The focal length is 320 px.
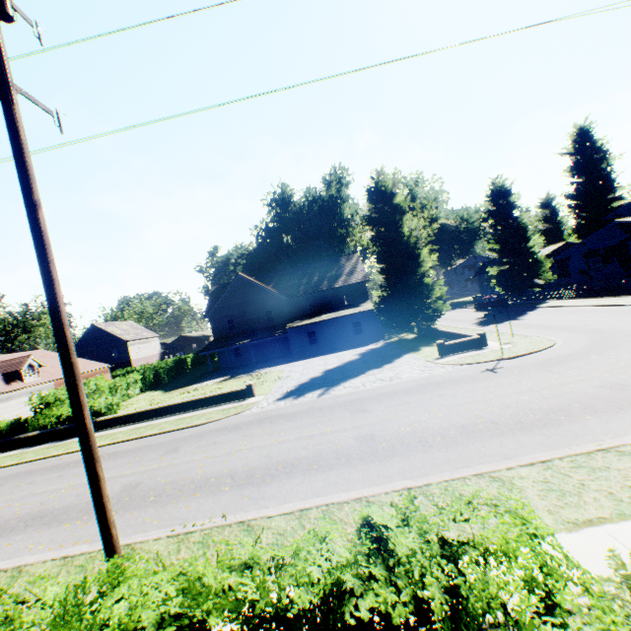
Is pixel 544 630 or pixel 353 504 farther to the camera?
pixel 353 504

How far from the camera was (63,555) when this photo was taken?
7.35m

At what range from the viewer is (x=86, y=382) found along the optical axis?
86.1 ft

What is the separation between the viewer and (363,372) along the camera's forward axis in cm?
2008

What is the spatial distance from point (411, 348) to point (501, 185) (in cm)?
2784

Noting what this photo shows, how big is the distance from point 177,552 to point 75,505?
615cm

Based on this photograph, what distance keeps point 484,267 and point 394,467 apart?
59289 millimetres

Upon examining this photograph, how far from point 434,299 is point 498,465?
2228 centimetres

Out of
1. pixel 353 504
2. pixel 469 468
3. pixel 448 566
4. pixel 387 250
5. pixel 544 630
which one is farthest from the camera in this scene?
pixel 387 250

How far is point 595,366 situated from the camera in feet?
39.3

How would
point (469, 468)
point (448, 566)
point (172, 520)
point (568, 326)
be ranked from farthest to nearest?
point (568, 326) > point (172, 520) > point (469, 468) > point (448, 566)

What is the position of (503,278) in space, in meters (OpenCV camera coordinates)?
(23.22, -4.57, 39.00)

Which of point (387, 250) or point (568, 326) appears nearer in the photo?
point (568, 326)

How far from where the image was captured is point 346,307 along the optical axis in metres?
38.0

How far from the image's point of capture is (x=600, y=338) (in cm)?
1547

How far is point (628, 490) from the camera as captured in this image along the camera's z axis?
5.49 m

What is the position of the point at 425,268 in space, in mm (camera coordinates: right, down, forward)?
(10072, -4291, 28906)

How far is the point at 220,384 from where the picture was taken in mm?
28250

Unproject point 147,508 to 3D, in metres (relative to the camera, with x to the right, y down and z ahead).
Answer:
(-4.75, 5.44, 8.91)

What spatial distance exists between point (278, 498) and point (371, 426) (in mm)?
4351

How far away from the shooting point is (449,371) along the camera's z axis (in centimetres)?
1577

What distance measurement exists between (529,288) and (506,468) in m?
39.5

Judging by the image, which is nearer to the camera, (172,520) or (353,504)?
(353,504)
